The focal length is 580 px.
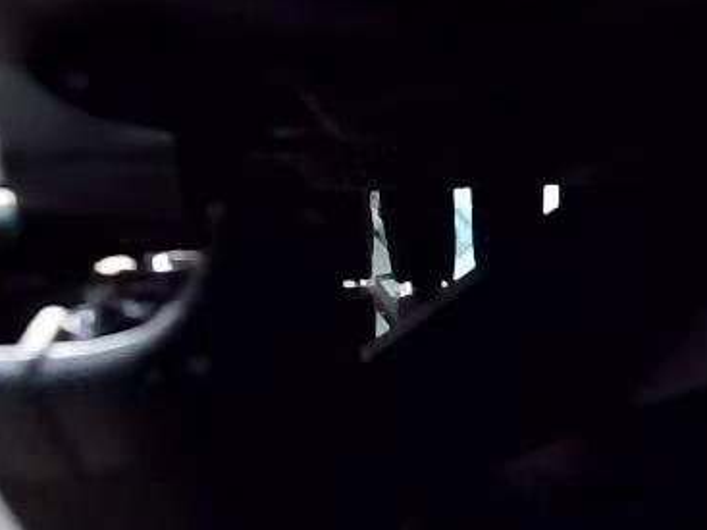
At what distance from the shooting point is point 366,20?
4.9 cm

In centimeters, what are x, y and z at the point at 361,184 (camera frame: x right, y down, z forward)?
(0.1, -0.8, 6.3)

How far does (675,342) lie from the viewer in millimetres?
60

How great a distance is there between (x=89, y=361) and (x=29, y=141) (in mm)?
23

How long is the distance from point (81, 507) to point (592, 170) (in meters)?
0.061

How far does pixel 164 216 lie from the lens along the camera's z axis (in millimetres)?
61

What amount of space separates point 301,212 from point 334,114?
1.2 centimetres

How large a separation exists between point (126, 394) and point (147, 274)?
0.012m

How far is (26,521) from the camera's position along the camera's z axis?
0.063 m

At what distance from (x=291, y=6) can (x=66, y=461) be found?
4.6cm

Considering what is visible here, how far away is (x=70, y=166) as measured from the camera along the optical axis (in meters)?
0.061

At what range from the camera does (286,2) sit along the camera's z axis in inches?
1.91

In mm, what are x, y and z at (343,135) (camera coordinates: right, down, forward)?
(-1, -12, 56)

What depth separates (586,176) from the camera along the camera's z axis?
0.059 m

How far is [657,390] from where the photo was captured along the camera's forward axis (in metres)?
0.062

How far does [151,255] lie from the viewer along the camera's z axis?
0.063m

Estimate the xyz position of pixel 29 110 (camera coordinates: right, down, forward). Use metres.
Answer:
(-0.030, -0.014, 0.059)
